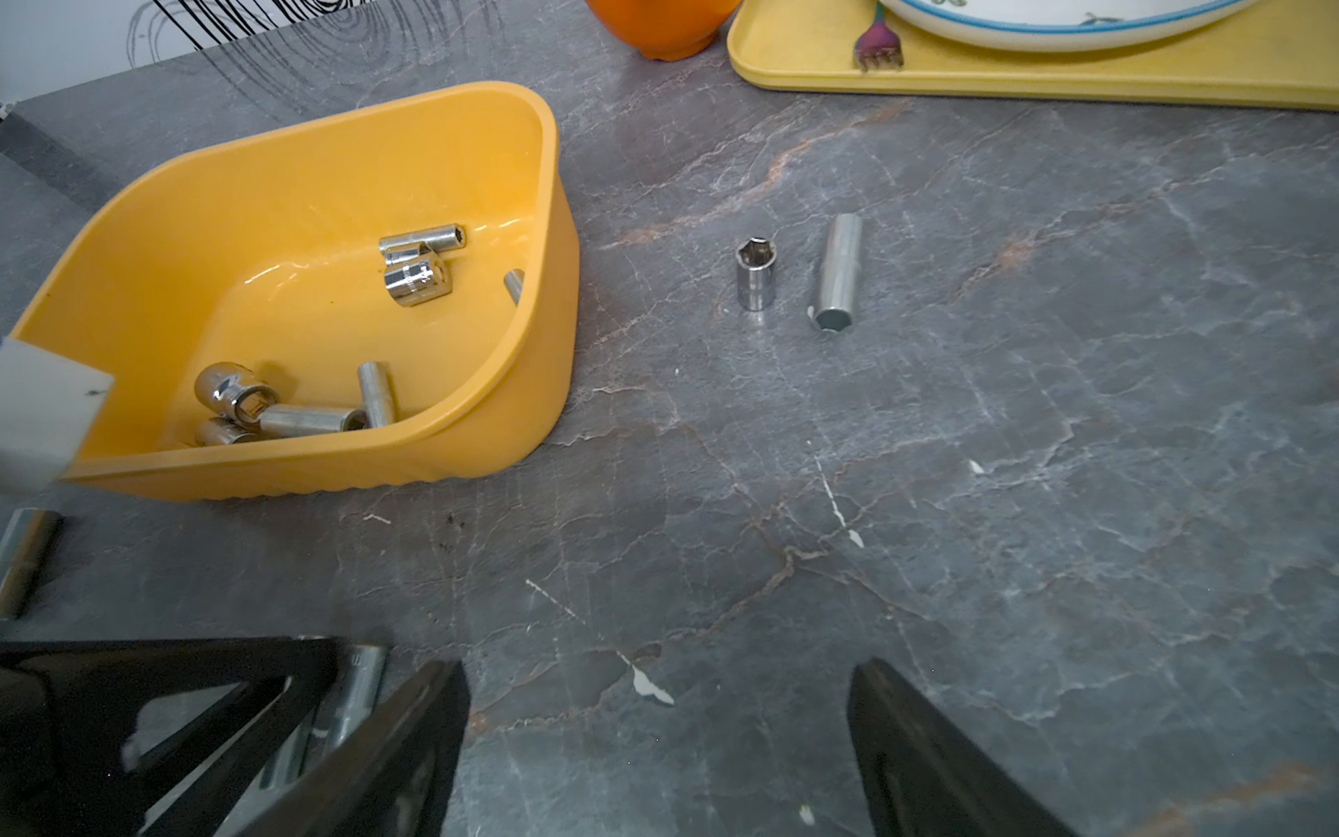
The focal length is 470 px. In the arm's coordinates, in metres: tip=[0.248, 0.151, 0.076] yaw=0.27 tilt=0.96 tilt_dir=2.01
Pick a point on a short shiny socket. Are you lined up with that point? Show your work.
Short shiny socket: pixel (755, 257)
Where the gripper would land if lowered straight down: (706, 683)
Offset right in the picture ≈ 0.029 m
Offset up in the picture ≈ 0.147 m
Picture right, in the arm's axes = (cos(yaw), sin(yaw)) = (cos(0.27), sin(0.27)) = (0.964, 0.267)
Picture up, in the arm's axes = (-sin(yaw), cos(yaw)) = (-0.267, 0.964)
Move = offset right × picture right + offset up × picture up = 0.029 × (0.964, 0.267) + 0.147 × (-0.267, 0.964) = (-0.011, 0.149) m
New position = tip + move = (0.248, 0.151) + (-0.011, 0.149) = (0.237, 0.300) m
Length of the move = √((-0.011)² + 0.149²) = 0.149 m
Lined up (within 0.02 m)? 0.149 ≥ 0.02, so no
